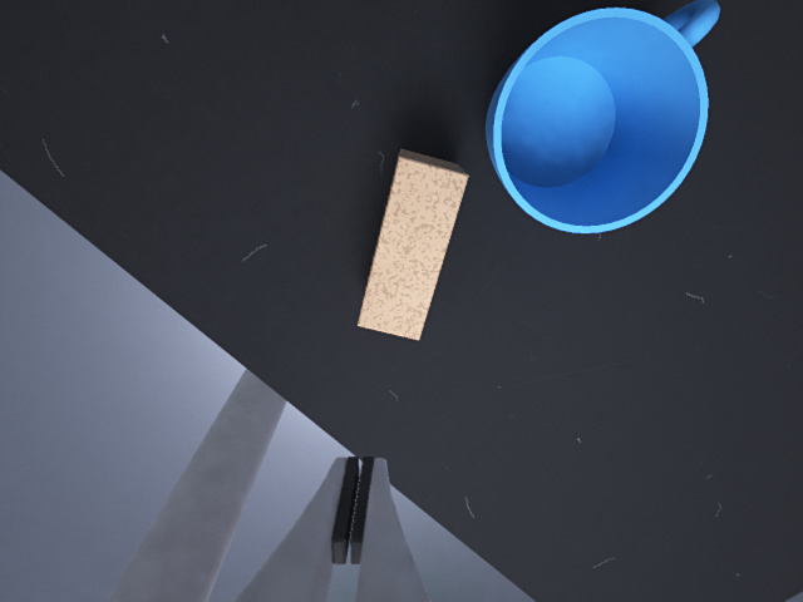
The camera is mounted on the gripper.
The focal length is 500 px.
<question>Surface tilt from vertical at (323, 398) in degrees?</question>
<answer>90°</answer>
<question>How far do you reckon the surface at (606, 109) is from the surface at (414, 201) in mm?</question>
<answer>129mm</answer>
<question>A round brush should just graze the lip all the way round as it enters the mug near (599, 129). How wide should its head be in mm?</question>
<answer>87mm</answer>
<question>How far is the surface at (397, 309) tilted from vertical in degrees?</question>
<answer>90°</answer>
